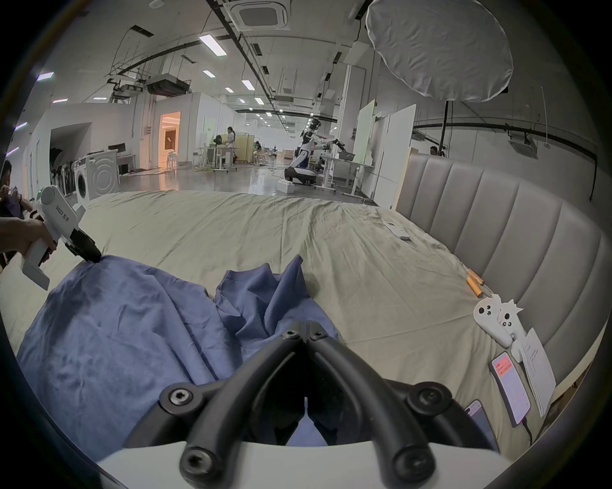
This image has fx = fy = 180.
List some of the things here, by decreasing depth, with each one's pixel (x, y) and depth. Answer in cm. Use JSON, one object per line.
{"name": "white board", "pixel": [209, 124], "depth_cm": 537.9}
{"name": "white board", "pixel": [365, 119], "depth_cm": 326.0}
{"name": "white board", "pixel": [397, 144], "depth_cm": 229.4}
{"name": "white remote control", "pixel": [399, 233], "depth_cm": 60.6}

